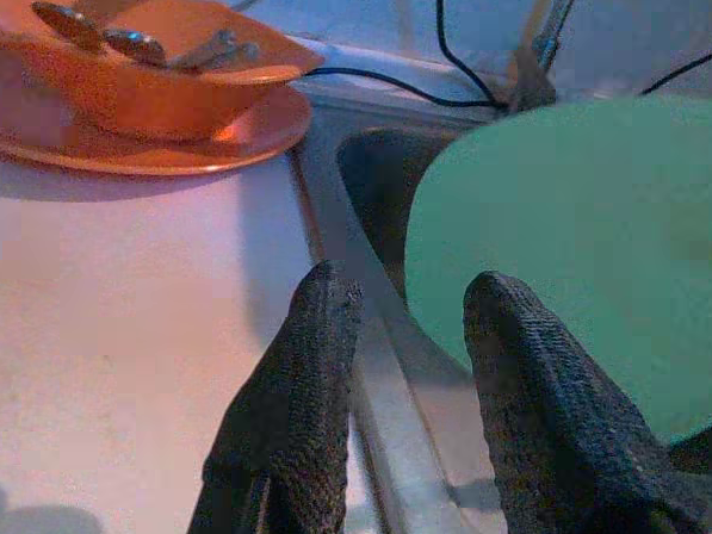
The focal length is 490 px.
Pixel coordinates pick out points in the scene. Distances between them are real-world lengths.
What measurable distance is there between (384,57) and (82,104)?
0.320 metres

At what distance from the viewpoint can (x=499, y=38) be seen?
49.0 cm

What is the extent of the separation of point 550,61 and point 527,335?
482 mm

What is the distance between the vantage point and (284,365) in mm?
69

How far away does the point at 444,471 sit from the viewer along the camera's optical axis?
0.150m

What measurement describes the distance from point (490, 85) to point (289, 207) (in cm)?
34.3

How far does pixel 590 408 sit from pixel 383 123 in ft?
1.281

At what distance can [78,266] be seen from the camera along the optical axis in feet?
0.611

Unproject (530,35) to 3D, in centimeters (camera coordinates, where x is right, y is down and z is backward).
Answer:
(18.2, -24.3, -49.2)

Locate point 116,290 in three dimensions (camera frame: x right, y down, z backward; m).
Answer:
(-0.089, 0.009, -0.181)

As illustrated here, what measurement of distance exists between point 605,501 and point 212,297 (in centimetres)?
16.4

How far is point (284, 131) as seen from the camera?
0.322 m

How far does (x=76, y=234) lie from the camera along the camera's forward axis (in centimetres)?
20.2

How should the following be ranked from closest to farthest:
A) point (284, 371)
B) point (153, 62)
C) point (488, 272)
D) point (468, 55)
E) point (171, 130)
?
point (284, 371) → point (488, 272) → point (153, 62) → point (171, 130) → point (468, 55)

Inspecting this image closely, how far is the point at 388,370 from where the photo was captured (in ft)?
0.585

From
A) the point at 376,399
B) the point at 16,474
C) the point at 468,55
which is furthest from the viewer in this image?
the point at 468,55

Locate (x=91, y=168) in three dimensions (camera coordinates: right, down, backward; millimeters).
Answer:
(-124, -46, -227)

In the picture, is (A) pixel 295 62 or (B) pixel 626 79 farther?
(B) pixel 626 79

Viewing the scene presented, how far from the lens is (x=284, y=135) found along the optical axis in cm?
31.8

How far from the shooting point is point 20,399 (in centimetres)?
13.9

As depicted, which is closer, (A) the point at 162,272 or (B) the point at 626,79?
(A) the point at 162,272

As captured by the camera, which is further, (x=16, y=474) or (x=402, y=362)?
(x=402, y=362)
